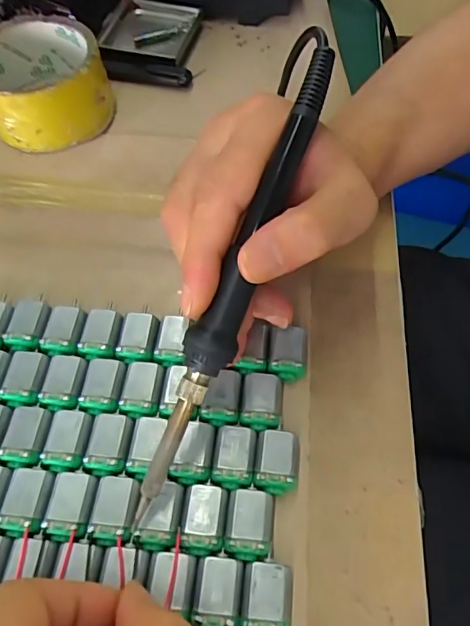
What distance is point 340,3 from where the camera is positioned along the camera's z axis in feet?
1.365

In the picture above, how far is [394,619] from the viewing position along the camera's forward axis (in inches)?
8.35

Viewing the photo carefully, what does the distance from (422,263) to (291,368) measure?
207 mm

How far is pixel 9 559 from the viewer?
21.5cm

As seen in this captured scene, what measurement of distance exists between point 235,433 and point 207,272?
0.082 meters

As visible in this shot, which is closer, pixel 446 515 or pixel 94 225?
pixel 94 225

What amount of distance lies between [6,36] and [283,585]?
0.374 meters

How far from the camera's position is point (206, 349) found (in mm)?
197

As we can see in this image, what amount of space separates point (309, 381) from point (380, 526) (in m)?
0.073

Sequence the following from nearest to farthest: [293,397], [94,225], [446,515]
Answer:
[293,397], [94,225], [446,515]

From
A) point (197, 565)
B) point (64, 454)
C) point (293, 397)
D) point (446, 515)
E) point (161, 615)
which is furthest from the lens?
point (446, 515)

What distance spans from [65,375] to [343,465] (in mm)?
142

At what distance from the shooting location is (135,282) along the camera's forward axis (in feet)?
0.940

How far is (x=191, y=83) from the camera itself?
0.368 m

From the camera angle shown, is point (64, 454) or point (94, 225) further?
point (94, 225)

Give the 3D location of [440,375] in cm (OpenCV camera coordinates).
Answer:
(15.5, 4.7, 37.1)

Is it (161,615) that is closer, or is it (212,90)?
(161,615)

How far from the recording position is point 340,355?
0.875ft

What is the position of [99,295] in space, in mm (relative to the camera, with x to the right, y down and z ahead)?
(-75, -10, 280)

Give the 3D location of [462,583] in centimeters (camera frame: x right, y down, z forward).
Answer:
(14.3, 17.0, 31.8)

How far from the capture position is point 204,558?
21.2 centimetres

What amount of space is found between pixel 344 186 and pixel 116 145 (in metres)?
0.195

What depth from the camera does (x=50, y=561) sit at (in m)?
0.213
